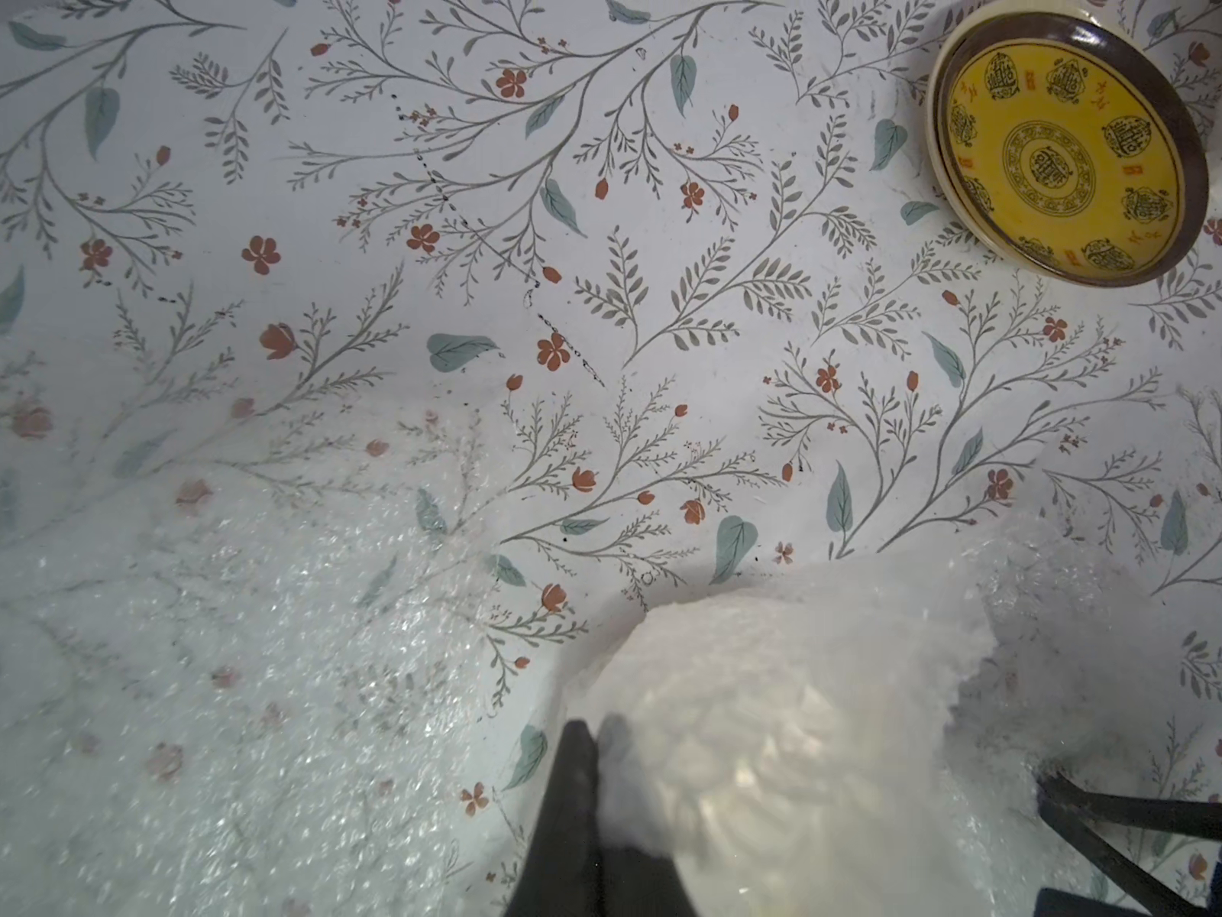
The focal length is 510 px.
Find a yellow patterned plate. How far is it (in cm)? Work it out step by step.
Location: (1063, 138)
Endpoints: (950, 38), (1178, 259)
Apparent span = sqrt((1178 - 950)^2 + (259 - 38)^2) = 318 px
Real span: about 15.7 cm
Depth = focal length * real span / apparent span = 510 * 15.7 / 318 = 25.2 cm
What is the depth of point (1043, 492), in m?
0.262
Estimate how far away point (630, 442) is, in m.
0.245
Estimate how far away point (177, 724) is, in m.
0.215
